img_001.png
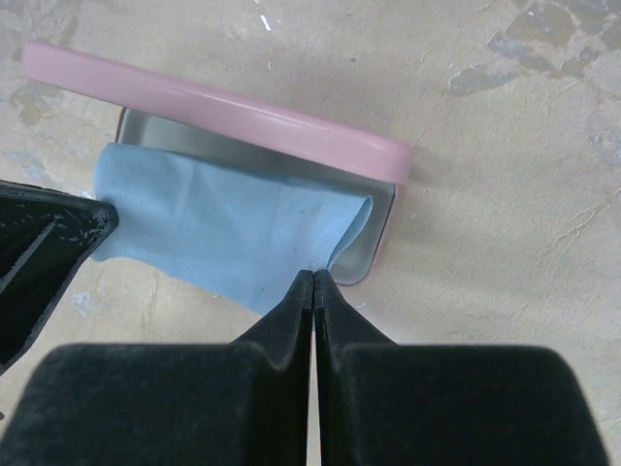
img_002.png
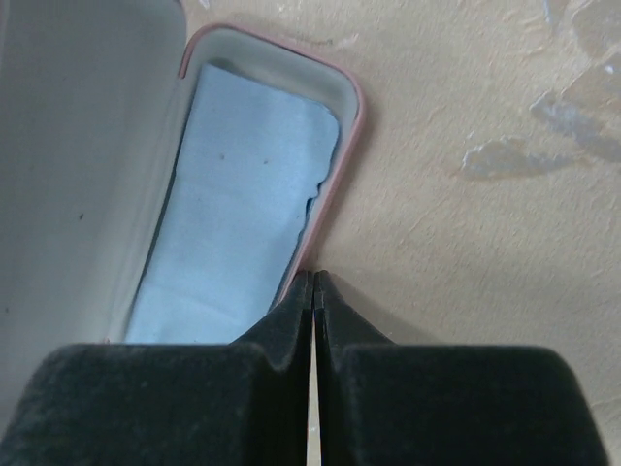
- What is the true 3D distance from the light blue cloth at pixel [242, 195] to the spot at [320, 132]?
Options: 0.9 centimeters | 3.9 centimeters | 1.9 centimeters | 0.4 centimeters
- 3.9 centimeters
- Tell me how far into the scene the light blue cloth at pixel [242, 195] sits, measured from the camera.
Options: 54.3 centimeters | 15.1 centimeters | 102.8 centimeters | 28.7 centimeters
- 15.1 centimeters
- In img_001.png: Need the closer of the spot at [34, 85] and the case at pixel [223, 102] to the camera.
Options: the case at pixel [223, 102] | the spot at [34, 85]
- the case at pixel [223, 102]
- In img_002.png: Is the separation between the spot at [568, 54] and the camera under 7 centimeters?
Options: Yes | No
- No
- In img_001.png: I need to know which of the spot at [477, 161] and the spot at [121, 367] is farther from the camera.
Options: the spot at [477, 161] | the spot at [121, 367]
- the spot at [477, 161]
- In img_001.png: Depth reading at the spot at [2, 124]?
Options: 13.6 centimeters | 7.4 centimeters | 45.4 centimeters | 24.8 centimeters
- 24.8 centimeters
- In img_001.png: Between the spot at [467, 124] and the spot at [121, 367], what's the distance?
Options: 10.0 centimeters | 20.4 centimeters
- 20.4 centimeters
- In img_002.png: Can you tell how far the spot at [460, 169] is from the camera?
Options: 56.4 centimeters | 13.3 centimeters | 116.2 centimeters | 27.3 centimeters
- 13.3 centimeters
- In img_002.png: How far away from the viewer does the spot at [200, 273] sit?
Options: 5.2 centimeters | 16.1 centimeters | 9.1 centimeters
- 16.1 centimeters
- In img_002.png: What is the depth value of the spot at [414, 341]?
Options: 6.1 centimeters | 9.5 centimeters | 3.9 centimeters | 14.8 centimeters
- 14.8 centimeters
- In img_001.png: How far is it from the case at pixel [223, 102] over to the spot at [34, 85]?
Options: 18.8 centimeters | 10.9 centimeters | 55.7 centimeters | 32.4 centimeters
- 18.8 centimeters
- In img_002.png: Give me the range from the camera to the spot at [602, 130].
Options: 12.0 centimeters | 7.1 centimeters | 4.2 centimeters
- 12.0 centimeters
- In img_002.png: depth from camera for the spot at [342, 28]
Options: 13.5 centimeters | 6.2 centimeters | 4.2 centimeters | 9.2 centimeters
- 13.5 centimeters
